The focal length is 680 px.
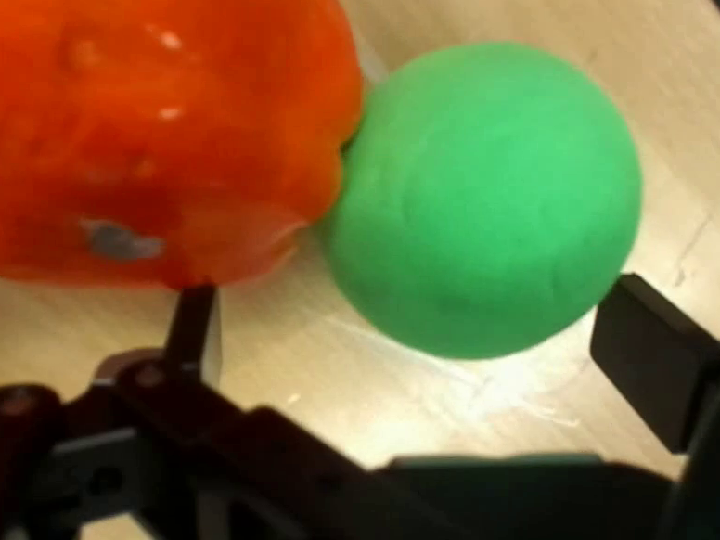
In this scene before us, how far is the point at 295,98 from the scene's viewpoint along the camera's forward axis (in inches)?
4.22

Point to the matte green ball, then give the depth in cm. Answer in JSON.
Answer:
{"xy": [486, 198], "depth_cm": 11.9}

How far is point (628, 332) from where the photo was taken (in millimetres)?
149

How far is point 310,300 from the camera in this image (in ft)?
0.542

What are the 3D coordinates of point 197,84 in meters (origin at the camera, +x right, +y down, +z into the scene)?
(-0.022, -0.025, 0.091)

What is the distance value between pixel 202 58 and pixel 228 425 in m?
0.049

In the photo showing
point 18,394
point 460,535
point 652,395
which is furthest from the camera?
point 652,395

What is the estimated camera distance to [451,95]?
125mm

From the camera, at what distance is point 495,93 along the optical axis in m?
0.124

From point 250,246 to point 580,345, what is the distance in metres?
0.100

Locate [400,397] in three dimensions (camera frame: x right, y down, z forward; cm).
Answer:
(1.0, 3.3, 17.5)

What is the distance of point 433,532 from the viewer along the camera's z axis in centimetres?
7.3

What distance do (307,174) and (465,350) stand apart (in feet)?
0.155

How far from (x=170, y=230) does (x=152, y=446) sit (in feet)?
0.113

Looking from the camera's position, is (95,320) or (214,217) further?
(95,320)

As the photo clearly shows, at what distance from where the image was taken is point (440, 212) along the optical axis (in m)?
0.121

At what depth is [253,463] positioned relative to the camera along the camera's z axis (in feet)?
0.274

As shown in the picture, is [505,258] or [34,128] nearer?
[34,128]
